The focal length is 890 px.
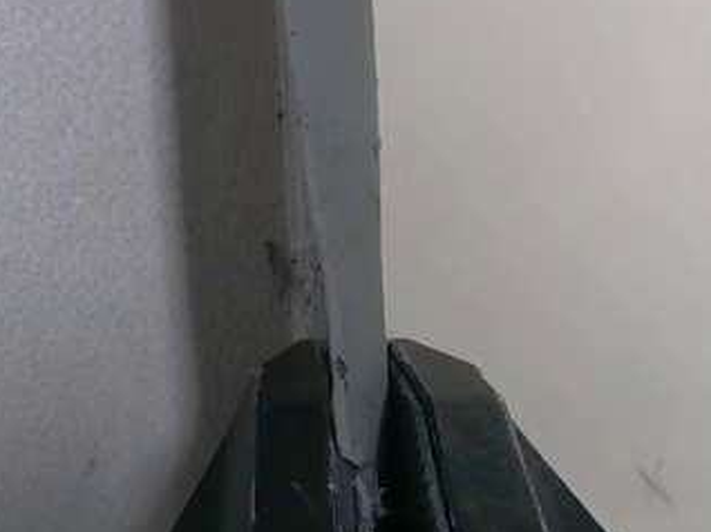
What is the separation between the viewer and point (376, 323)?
3.19 inches

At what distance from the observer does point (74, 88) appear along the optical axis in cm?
10.3

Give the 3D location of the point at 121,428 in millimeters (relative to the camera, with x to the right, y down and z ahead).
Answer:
(-25, 18, 95)

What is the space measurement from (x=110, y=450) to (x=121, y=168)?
32 millimetres

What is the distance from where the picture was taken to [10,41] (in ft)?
0.341

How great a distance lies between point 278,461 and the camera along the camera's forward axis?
6.9 cm

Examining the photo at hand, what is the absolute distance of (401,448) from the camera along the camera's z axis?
0.248 ft

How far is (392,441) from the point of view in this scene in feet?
0.256

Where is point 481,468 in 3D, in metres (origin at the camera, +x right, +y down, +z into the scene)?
(0.010, 0.016, 0.070)

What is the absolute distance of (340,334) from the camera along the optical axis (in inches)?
3.15

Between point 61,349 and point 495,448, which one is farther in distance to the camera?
point 61,349

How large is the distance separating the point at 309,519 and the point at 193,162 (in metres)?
0.049

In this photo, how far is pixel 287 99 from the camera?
89 millimetres

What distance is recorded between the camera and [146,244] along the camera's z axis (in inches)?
3.90

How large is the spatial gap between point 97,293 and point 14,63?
3.0cm

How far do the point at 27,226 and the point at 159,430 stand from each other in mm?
28

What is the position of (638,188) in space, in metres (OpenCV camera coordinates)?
(0.033, -0.009, 0.109)

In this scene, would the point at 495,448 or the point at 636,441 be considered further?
the point at 636,441

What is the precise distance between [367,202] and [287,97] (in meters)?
0.014
